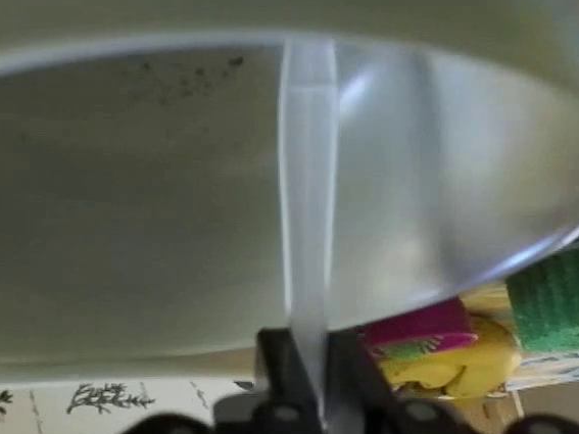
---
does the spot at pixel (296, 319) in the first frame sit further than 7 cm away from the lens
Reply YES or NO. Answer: YES
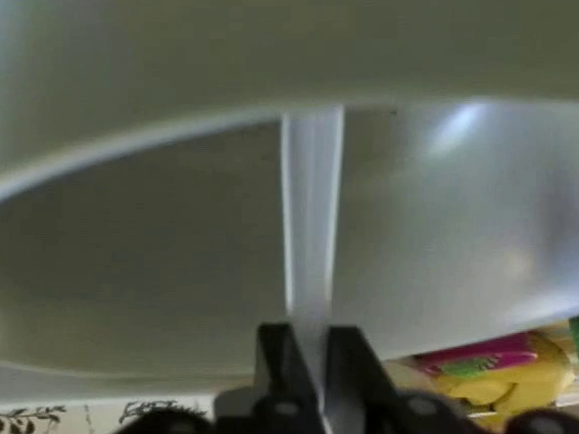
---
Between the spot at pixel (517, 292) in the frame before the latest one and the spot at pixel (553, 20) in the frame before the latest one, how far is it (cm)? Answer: 24.2
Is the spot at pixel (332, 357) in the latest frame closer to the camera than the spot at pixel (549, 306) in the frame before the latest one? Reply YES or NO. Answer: YES
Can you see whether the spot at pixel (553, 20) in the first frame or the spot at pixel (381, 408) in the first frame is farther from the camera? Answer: spot at pixel (553, 20) in the first frame
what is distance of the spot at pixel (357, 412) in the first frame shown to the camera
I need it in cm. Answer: 13.7
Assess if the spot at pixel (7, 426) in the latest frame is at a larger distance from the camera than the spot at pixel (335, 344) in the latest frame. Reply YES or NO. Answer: YES
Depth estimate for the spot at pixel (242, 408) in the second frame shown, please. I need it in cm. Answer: 13.3
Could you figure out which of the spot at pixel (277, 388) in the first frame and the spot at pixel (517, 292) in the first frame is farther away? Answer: spot at pixel (517, 292) in the first frame
